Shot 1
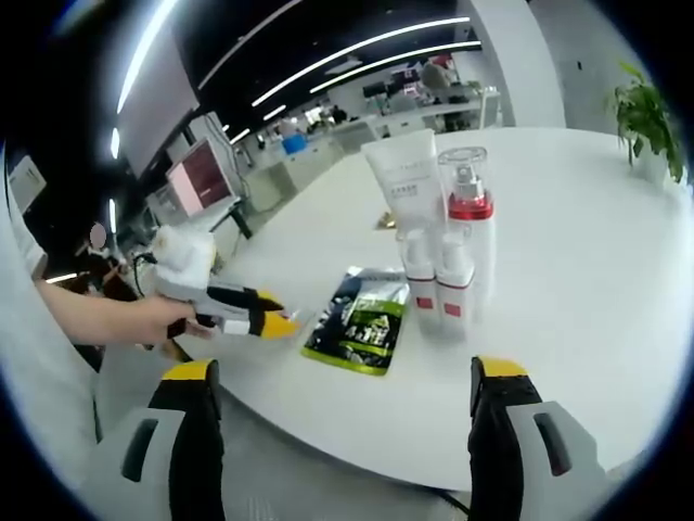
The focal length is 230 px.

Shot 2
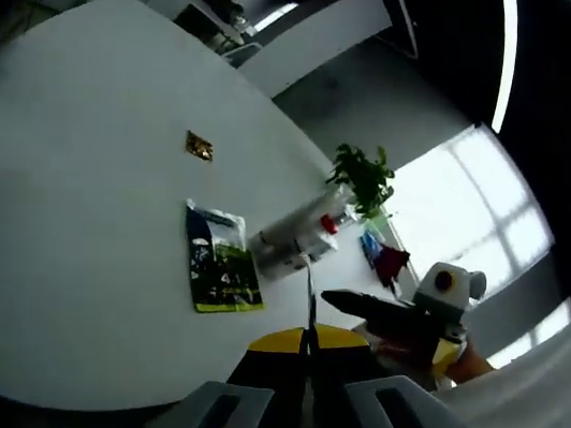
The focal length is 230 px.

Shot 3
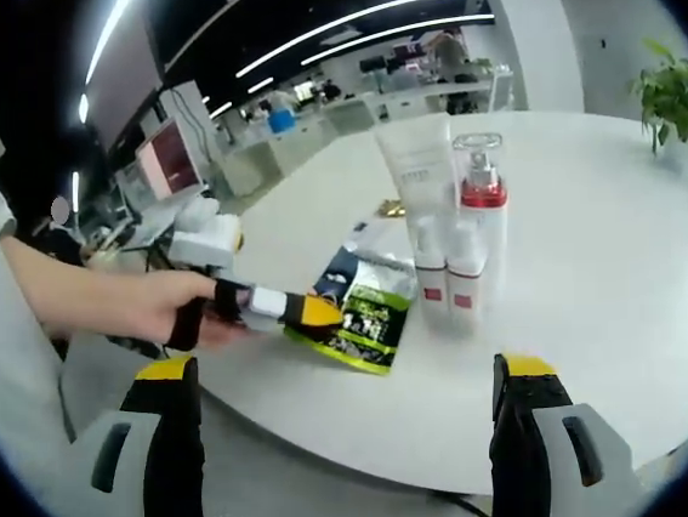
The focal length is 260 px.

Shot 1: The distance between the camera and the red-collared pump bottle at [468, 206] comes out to 0.152 m.
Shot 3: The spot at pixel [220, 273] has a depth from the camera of 0.220 m.
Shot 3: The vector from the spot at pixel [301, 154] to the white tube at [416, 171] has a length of 2.799 m.
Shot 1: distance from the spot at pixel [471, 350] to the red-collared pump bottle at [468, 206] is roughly 0.136 m
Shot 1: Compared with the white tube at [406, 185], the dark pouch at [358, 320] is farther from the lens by 0.098 m.
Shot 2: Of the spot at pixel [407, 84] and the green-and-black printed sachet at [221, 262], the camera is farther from the spot at pixel [407, 84].
